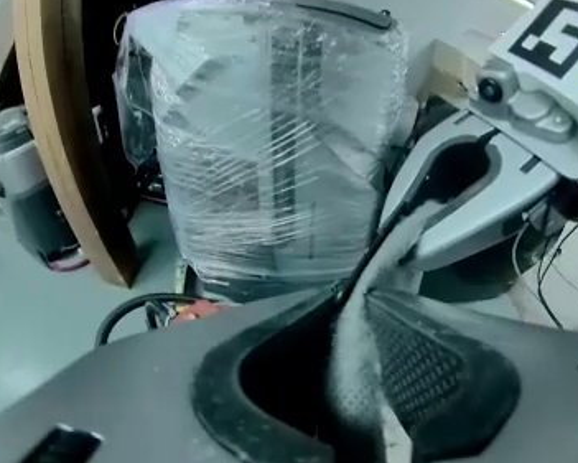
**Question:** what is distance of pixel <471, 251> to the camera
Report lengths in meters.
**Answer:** Roughly 0.121 meters from the viewpoint.

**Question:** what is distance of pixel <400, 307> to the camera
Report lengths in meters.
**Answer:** Roughly 0.097 meters from the viewpoint.

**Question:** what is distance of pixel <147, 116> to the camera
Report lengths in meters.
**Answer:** Roughly 0.617 meters from the viewpoint.

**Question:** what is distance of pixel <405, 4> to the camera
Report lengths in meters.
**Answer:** Roughly 1.123 meters from the viewpoint.

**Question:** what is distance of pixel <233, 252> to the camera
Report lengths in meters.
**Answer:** Roughly 0.804 meters from the viewpoint.

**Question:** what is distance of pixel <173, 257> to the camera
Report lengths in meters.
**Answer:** Roughly 1.229 meters from the viewpoint.

